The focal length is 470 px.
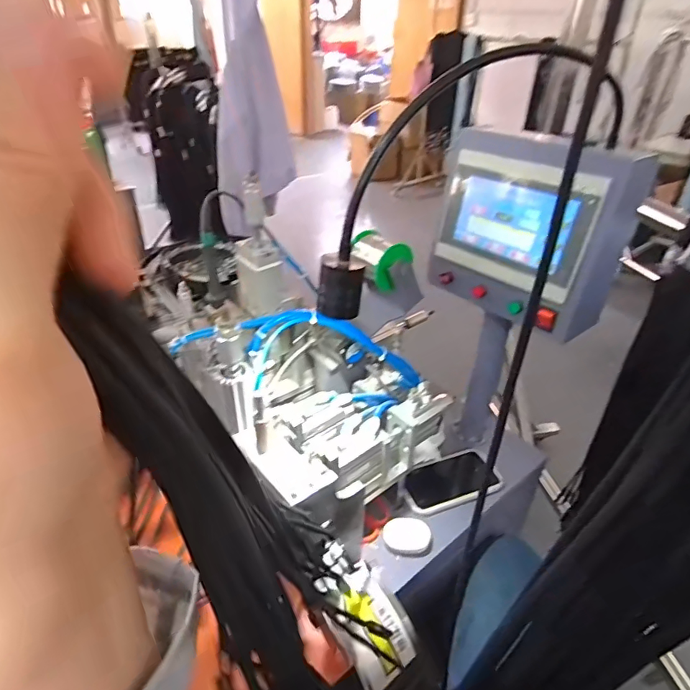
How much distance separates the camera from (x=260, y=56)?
5.060ft

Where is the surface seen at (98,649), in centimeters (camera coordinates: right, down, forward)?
(-6.6, 8.2, 12.7)

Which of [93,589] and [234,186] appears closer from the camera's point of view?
[93,589]

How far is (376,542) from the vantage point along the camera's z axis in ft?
2.086

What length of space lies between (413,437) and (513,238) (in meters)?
0.289

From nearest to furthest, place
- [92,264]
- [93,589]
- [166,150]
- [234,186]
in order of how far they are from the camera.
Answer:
[92,264] → [93,589] → [234,186] → [166,150]

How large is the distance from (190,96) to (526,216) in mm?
1848

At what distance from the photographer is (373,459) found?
597 mm

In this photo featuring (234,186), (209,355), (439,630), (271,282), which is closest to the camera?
(209,355)

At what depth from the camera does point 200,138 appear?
204.4 cm

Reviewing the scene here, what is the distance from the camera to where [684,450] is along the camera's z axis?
0.137 meters

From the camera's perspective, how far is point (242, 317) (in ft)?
2.041

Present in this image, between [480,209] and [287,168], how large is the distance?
131.4 cm

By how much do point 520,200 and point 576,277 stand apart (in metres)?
0.118

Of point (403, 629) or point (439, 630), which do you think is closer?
point (403, 629)

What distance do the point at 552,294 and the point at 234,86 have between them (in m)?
1.435

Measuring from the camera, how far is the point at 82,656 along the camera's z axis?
121 mm

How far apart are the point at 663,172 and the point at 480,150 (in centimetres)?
222.2

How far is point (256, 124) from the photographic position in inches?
64.71

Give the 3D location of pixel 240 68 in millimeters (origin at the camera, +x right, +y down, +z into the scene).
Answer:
(-344, -915, 1566)

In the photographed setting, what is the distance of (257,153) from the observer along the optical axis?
1717mm

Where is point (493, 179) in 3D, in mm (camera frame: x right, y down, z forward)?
(193, -214, 613)

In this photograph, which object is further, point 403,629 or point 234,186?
point 234,186
